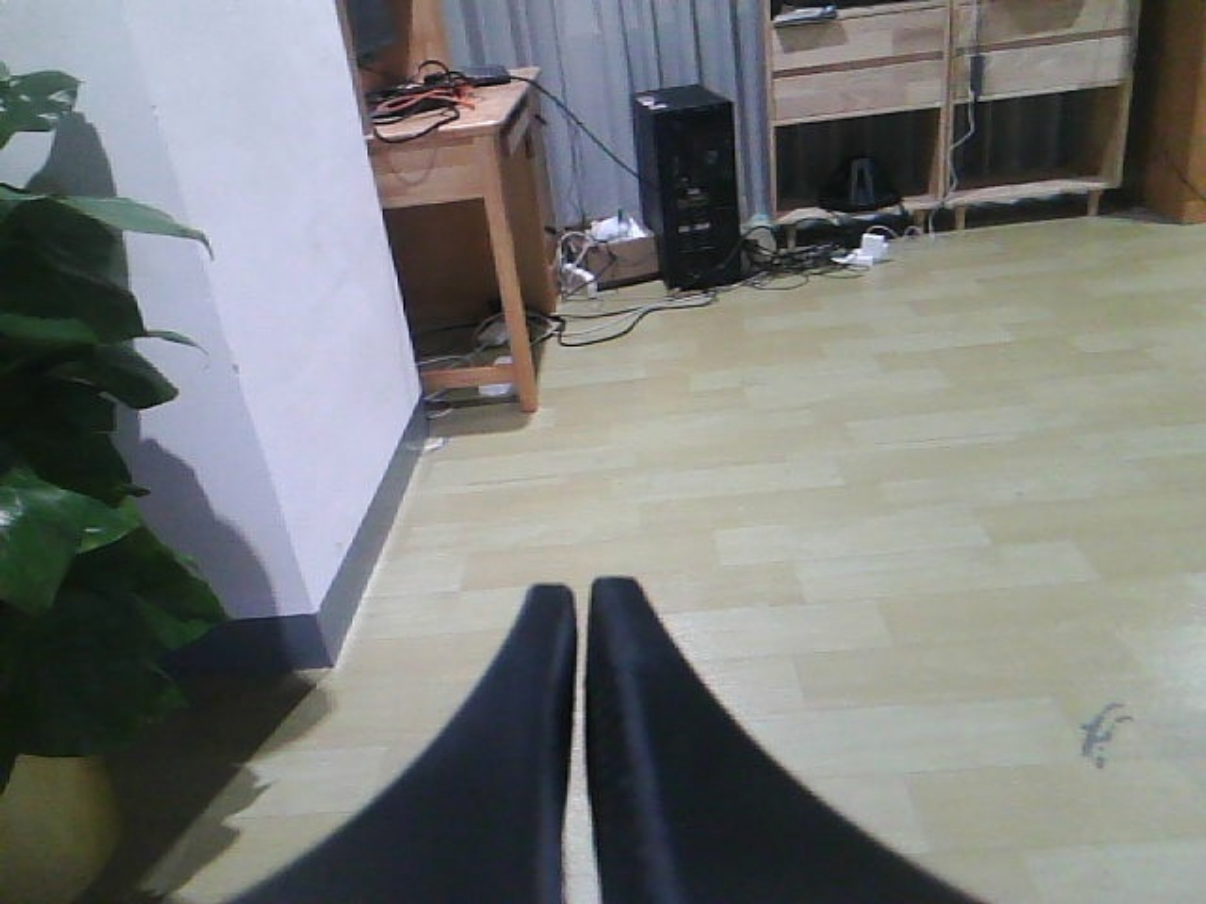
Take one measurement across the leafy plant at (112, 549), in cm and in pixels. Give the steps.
Physical size ≈ 59.3 cm
Endpoints: (112, 198), (112, 746)
Size in pixels = 746 - 198 = 548 px
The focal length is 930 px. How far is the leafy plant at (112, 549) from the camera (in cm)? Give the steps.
Depth = focal length × physical size / size in pixels = 930 × 59.3 / 548 = 100.6 cm
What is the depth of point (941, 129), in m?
3.201
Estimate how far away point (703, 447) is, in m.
1.855
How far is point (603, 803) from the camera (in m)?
0.080
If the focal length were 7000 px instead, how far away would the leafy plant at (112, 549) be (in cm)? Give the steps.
Depth = focal length × physical size / size in pixels = 7000 × 59.3 / 548 = 757.5 cm
